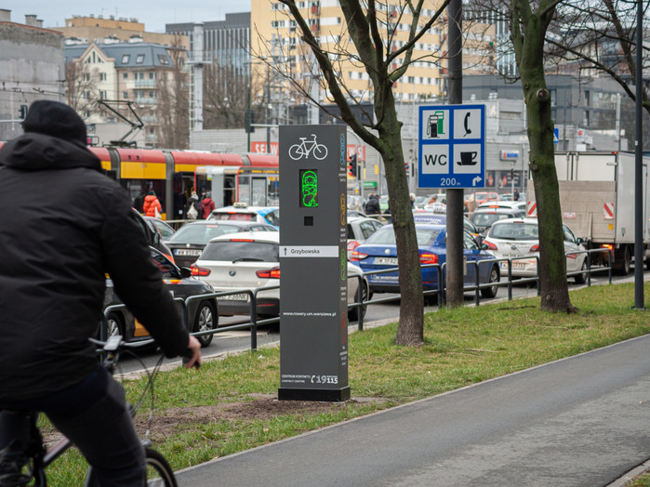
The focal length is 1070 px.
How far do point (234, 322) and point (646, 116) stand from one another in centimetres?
6365

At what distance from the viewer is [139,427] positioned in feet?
27.1

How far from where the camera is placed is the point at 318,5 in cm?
1373

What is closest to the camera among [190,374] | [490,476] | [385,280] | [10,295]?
[10,295]

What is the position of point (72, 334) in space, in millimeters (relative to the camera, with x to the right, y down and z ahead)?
(-757, 273, 3218)

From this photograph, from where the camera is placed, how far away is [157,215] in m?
34.5

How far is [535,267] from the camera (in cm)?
2353

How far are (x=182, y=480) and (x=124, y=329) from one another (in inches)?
244

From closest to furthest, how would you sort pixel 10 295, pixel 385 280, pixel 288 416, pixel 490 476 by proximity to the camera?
pixel 10 295
pixel 490 476
pixel 288 416
pixel 385 280

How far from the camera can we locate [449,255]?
1705 cm

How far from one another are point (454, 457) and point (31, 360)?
4.44 metres

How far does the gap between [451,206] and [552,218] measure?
5.20 feet

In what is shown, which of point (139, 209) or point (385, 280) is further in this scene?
point (139, 209)

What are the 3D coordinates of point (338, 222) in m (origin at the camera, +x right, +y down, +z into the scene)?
(0.11, -0.18, 9.21)

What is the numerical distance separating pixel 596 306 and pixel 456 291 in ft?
8.88

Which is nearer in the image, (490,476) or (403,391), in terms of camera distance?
(490,476)

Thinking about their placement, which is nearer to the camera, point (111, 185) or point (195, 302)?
point (111, 185)

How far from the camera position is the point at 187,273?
1409 cm

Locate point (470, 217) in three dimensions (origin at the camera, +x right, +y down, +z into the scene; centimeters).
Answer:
(519, -94, 3798)

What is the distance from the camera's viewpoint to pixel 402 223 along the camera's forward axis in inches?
492

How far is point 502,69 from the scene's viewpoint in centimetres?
2284

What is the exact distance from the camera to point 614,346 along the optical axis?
13.3 meters

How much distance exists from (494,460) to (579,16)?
48.7ft
